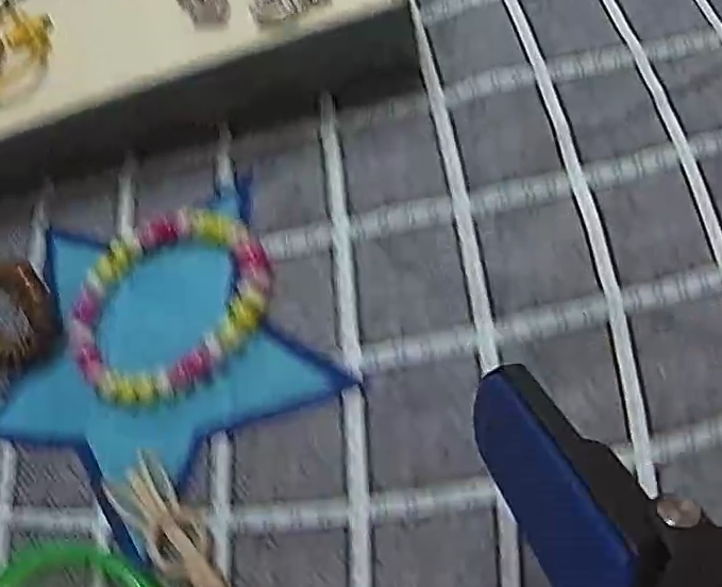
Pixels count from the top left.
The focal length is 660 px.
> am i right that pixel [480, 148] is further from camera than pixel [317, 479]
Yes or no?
yes
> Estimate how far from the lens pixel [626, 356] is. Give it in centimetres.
around 17.3 cm
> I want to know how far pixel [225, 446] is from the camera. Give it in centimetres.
around 18.5 cm
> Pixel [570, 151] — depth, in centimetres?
around 20.0 cm
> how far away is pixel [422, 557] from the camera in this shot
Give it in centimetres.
around 16.3 cm
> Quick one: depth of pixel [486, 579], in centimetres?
around 15.7 cm
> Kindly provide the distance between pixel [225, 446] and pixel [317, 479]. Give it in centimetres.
around 2.9 cm
